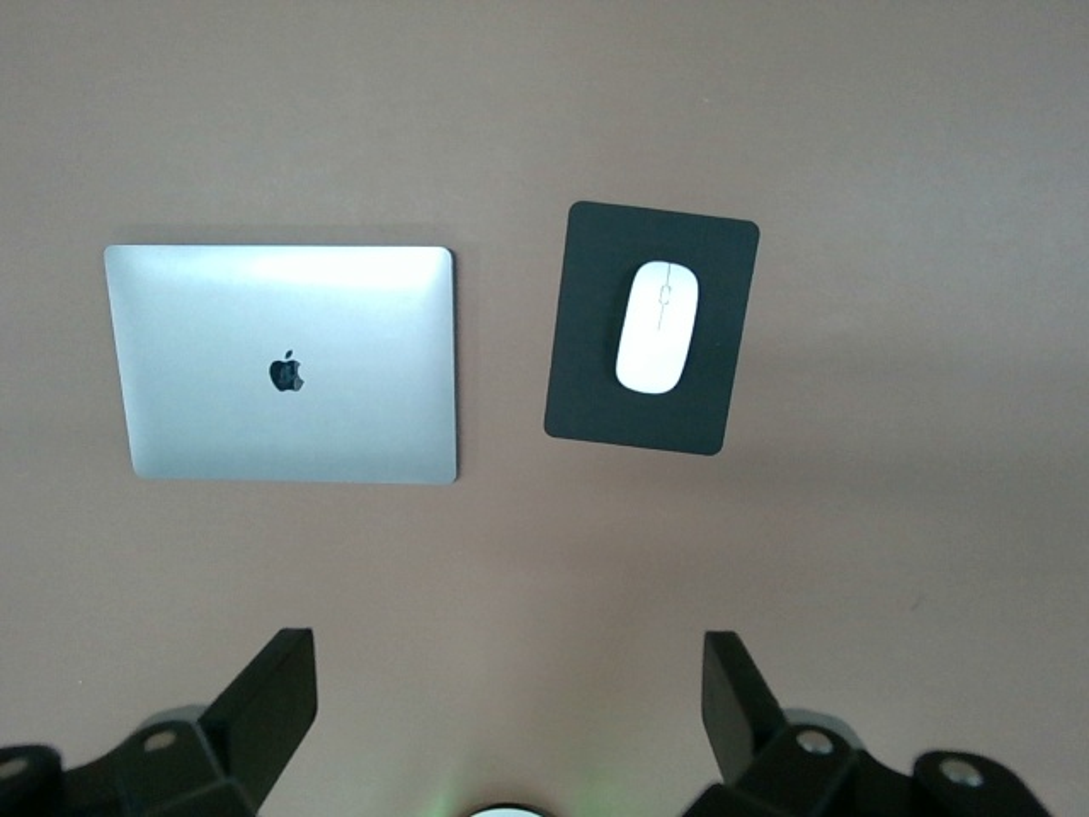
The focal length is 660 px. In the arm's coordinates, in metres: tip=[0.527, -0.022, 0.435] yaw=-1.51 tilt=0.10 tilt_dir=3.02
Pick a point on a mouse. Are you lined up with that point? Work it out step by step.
Mouse: at (664, 298)
Where the gripper would land: (547, 394)
Error right in the image ≈ 0.101 m
Error up in the image ≈ 0.084 m
Image right, in the arm's axes = (cos(yaw), sin(yaw)) = (cos(-1.51), sin(-1.51)) = (0.061, -0.998)
Image up, in the arm's axes = (-sin(yaw), cos(yaw)) = (0.998, 0.061)
Move = error right × image right + error up × image up = 0.101 × (0.061, -0.998) + 0.084 × (0.998, 0.061) = (0.090, -0.096) m
New position = tip + move = (0.527, -0.022) + (0.090, -0.096) = (0.617, -0.118) m
Distance to move = √(0.090² + (-0.096)²) = 0.132 m
Lined up (within 0.02 m)? 0.132 ≥ 0.02, so no
